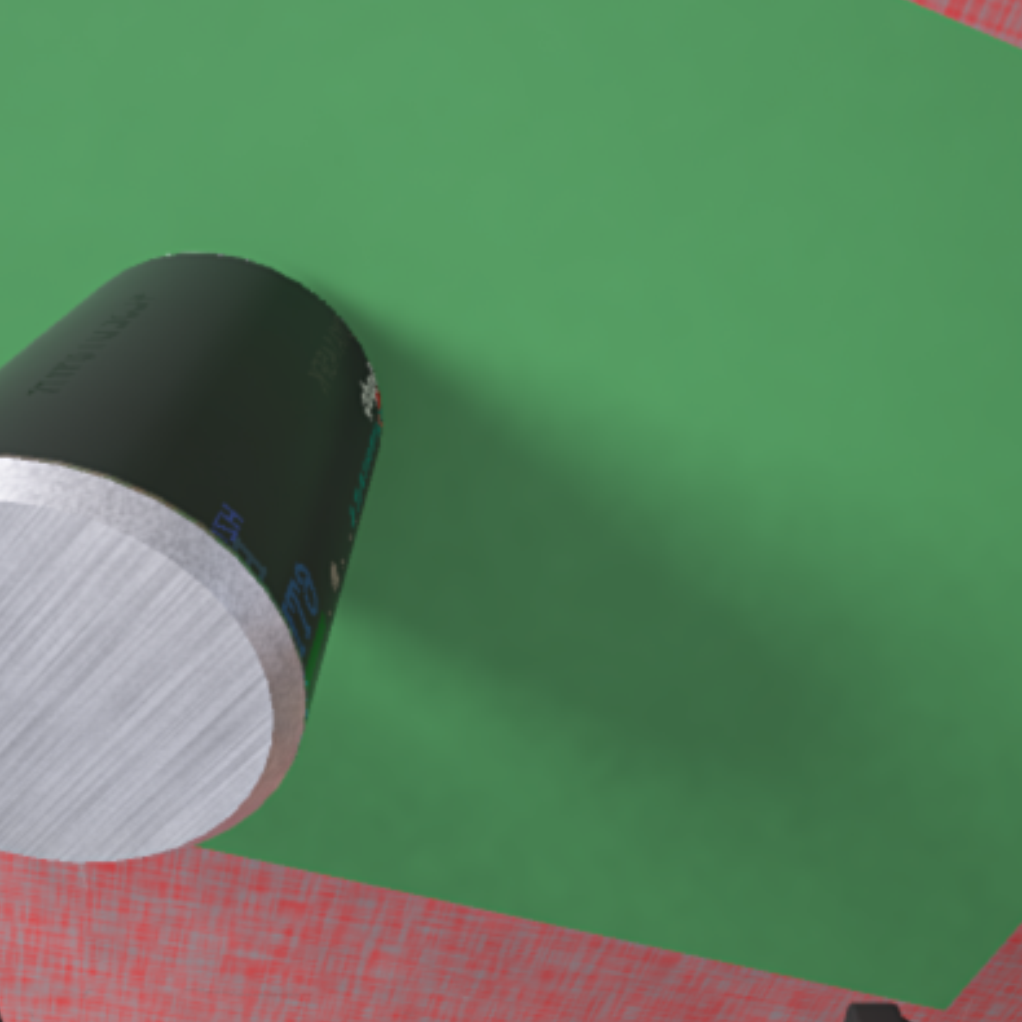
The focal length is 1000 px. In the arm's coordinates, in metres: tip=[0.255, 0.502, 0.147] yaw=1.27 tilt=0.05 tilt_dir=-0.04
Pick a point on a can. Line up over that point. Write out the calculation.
Can: at (102, 570)
Going straight down, the gripper lands at: (470, 465)
Gap right in the picture ~ -0.044 m
Gap up in the picture ~ 0.039 m, ignoring height (the point only appears below the landing spot because of the viewpoint)
Picture right, in the arm's axes = (cos(yaw), sin(yaw)) = (cos(1.27), sin(1.27)) = (0.296, 0.955)
Picture up, in the arm's axes = (-sin(yaw), cos(yaw)) = (-0.955, 0.296)
Move = gap right * picture right + gap up * picture up = -0.044 * (0.296, 0.955) + 0.039 * (-0.955, 0.296) = (-0.050, -0.030) m
Goal = tip + move = (0.255, 0.502) + (-0.050, -0.030) = (0.205, 0.472) m
Length of the move = sqrt((-0.050)**2 + (-0.030)**2) = 0.058 m
Lined up before the move (within 0.02 m)? 0.058 >= 0.02, so no
